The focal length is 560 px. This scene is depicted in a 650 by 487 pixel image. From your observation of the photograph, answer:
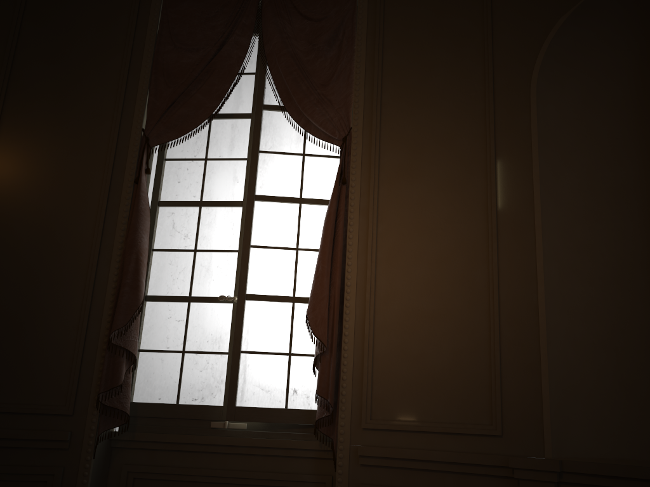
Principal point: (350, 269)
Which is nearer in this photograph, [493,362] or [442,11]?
[493,362]

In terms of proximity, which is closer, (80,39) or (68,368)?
(68,368)

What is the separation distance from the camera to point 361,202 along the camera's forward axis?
318 cm

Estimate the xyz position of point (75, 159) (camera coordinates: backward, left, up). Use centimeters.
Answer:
(-336, 165, 66)

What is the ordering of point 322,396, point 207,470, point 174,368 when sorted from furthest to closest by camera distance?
point 174,368 → point 207,470 → point 322,396

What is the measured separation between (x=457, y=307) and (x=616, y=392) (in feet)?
2.72

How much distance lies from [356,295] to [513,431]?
3.46 ft

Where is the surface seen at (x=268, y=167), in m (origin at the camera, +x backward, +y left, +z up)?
(-3.51, 0.52, 0.64)

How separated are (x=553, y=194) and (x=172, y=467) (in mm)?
2543

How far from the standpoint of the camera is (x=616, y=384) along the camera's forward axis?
2.66m

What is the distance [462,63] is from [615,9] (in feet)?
2.61

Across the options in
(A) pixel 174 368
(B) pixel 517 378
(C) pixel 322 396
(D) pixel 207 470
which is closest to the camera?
(B) pixel 517 378

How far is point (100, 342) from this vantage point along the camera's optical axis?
313cm

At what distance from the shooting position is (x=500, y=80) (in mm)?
2999

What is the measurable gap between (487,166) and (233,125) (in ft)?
5.68

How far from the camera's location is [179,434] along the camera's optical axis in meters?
3.21

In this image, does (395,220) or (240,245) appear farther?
(240,245)

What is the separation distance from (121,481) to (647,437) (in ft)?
9.01

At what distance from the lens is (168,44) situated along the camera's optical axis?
11.9 feet

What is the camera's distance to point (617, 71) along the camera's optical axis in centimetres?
301

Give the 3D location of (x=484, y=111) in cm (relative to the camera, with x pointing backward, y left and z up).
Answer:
(-300, -71, 85)

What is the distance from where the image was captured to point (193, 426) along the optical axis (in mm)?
3225

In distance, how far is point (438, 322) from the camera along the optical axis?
2838mm
